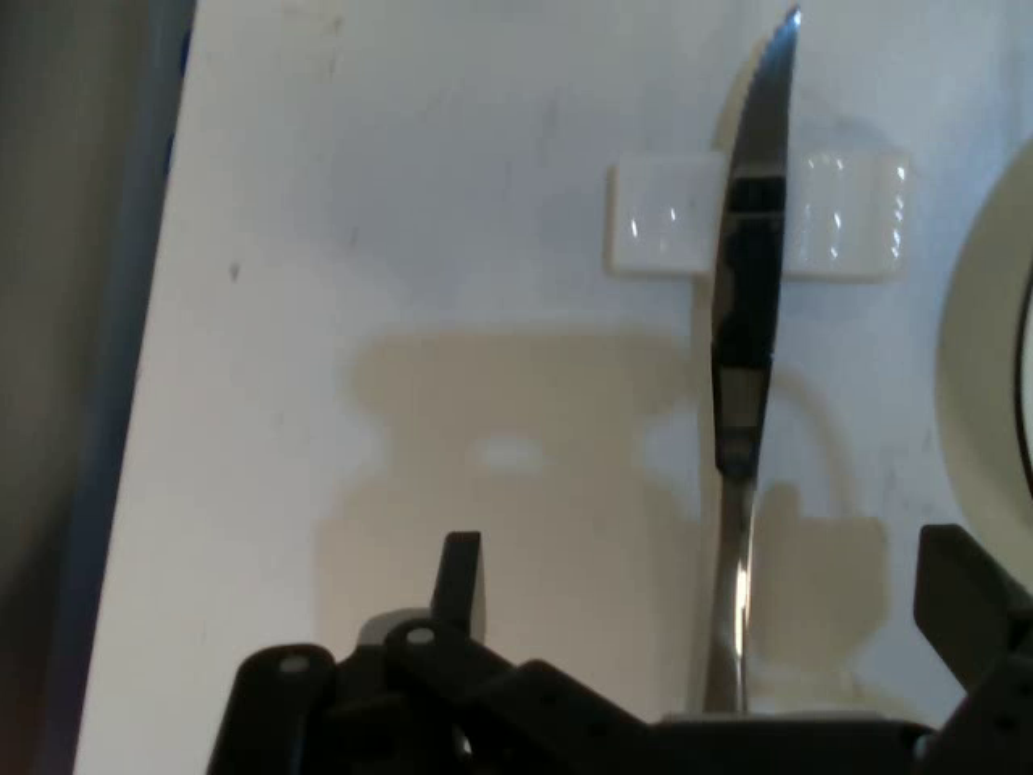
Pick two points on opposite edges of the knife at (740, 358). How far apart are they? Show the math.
Physical size ≈ 1.5 cm
Edges: (713, 356), (771, 361)
Size in the image = √((771 - 713)² + (361 - 356)²) = 58 px
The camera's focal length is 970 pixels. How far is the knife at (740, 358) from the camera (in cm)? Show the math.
Distance = focal length · physical size / size in the image = 970 · 1.5 / 58 = 25.1 cm
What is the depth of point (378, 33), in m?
0.291
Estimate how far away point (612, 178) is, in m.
0.277
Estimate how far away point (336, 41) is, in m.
0.294
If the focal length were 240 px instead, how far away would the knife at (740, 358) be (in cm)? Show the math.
Distance = focal length · physical size / size in the image = 240 · 1.5 / 58 = 6.2 cm
